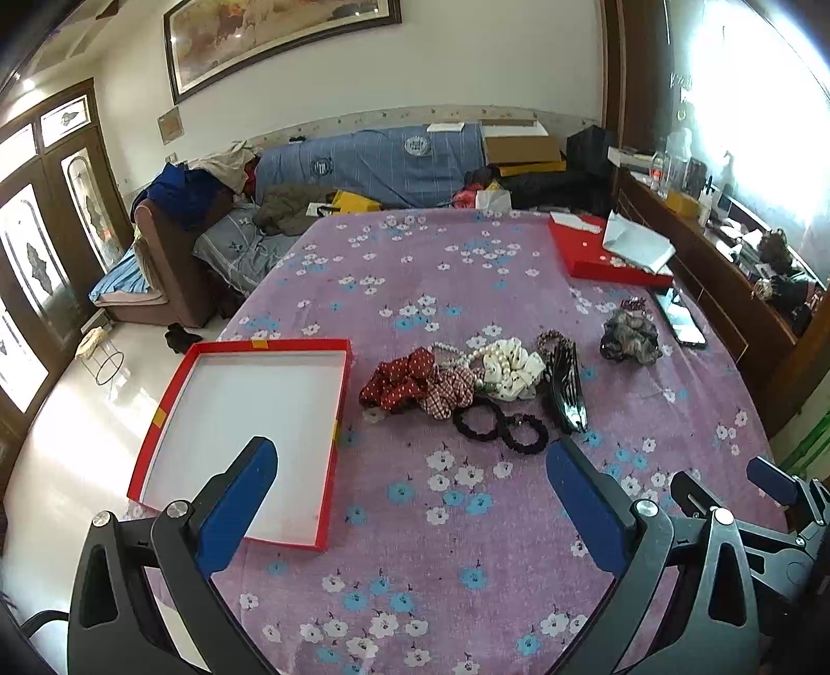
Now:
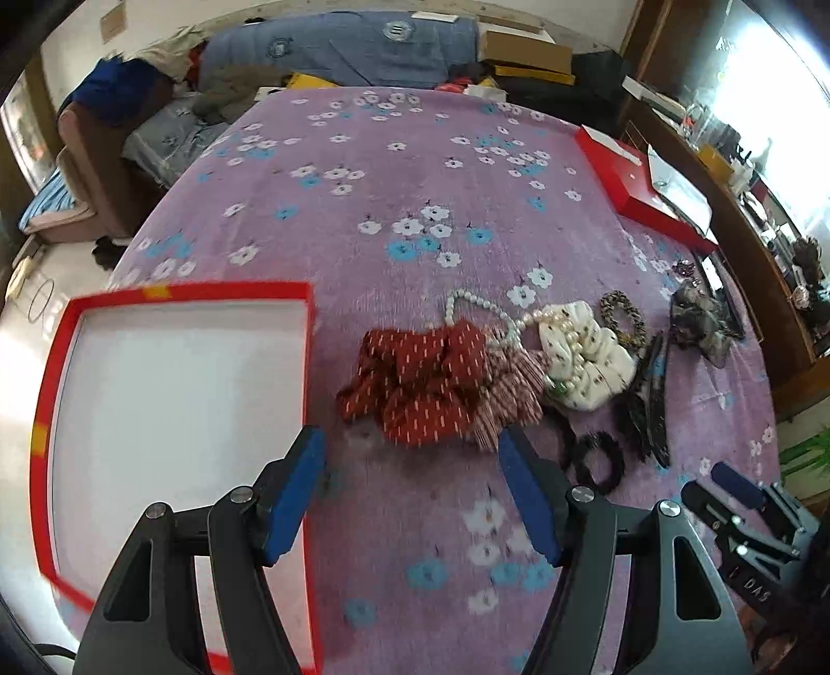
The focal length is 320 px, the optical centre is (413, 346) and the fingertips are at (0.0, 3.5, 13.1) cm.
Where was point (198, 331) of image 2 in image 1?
[284, 367]
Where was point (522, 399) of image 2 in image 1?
[457, 387]
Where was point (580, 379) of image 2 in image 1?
[506, 381]
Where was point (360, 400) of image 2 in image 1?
[369, 390]
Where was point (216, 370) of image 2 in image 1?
[294, 385]
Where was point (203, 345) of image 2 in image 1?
[287, 373]
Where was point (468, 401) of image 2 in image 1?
[423, 387]
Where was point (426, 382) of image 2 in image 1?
[402, 379]
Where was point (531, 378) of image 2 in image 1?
[466, 379]
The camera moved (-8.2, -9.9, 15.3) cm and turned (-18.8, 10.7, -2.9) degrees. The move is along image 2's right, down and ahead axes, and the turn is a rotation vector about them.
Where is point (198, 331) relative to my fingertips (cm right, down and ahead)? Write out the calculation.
In image 1: (284, 367)
Lens distortion: noticeable, but triangulation still works here
Without the rotation = (284, 367) rotated by (18.8, -10.7, 2.9) degrees = (202, 247)
Parallax in y = 247 - 331 = -84 px
Pixels from centre = 247 - 346 = -99 px
Depth = (focal length * move down - pixels from centre * move ahead) / parallax = (320 * (-9.9) - (-99) * 15.3) / (-84) = (-3168 - (-1514.7)) / (-84) = -1653.3 / (-84) = 19.7 cm
Right of the camera: about -15.8 cm
Down from the camera: about -1.1 cm
Offset = (right, down, depth) - fingertips = (-15.8, -1.1, 19.7) - (0.0, 3.5, 13.1) = (-15.8, -4.6, 6.6) cm
Between the fingers? no
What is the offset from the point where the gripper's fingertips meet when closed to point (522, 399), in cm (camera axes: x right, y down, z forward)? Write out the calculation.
In image 1: (457, 387)
Lens distortion: small
Without the rotation = (457, 387) rotated by (18.8, -10.7, 2.9) degrees = (397, 281)
Parallax in x = 397 - 522 = -125 px
Pixels from centre = 397 - 413 = -16 px
Depth = (focal length * move right - pixels from centre * move ahead) / parallax = (320 * (-8.2) - (-16) * 15.3) / (-125) = (-2624 - (-244.8)) / (-125) = -2379.2 / (-125) = 19.0 cm
Right of the camera: about 6.8 cm
Down from the camera: about 3.3 cm
Offset = (right, down, depth) - fingertips = (6.8, 3.3, 19.0) - (0.0, 3.5, 13.1) = (6.8, -0.2, 5.9) cm
Between the fingers? no
